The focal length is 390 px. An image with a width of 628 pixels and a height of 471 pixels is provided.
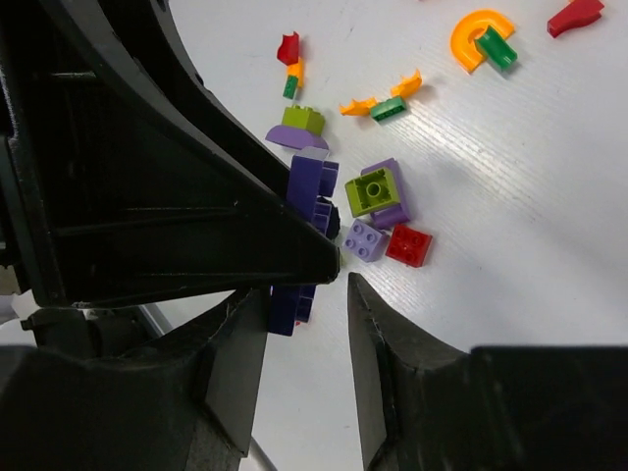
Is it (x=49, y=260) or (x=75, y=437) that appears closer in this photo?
(x=75, y=437)

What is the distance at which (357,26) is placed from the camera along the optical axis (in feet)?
1.30

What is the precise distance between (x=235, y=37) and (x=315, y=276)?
45.3 centimetres

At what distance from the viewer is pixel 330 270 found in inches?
4.79

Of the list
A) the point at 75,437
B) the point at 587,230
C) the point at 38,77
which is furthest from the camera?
the point at 587,230

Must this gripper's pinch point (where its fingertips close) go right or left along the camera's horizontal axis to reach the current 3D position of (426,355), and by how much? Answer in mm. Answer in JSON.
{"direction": "right", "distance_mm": 25}

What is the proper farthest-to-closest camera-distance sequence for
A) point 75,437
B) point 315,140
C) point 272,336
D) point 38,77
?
point 272,336 > point 315,140 > point 38,77 > point 75,437

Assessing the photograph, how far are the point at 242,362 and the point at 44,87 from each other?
3.36 inches

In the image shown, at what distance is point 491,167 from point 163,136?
0.30m

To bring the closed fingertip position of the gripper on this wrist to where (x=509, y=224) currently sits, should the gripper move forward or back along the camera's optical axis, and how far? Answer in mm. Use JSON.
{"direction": "forward", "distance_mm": 174}

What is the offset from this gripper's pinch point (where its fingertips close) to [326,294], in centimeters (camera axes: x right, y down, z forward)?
(1.0, 4.6, 25.8)

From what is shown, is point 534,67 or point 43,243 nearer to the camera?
point 43,243

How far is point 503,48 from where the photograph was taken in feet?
1.02

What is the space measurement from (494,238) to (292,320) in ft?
0.82

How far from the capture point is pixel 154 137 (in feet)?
0.35

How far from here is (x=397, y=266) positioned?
0.37 metres

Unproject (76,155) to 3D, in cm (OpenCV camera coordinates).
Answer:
(-6.8, -2.2, 10.5)

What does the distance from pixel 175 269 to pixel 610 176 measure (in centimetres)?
32.0

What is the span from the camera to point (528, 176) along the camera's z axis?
0.32m

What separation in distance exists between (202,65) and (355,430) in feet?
1.57

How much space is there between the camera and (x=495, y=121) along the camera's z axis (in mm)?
330

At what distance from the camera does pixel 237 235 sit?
0.12m

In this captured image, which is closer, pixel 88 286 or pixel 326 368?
pixel 88 286

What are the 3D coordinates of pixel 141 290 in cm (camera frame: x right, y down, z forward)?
(-5.4, 1.7, 11.5)

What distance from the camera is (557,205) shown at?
30.6cm

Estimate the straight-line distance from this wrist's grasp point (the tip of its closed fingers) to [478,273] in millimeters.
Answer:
233

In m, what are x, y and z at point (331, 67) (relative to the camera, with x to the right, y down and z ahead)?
(0.010, -0.178, 0.410)
